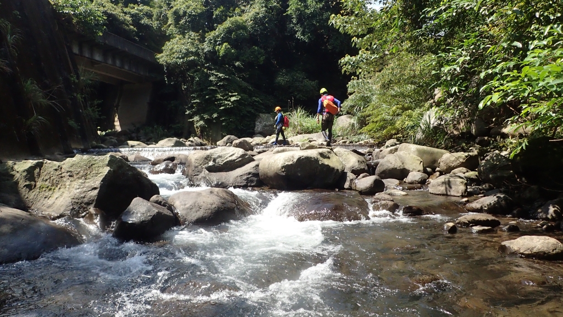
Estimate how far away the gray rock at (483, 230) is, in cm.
567.2
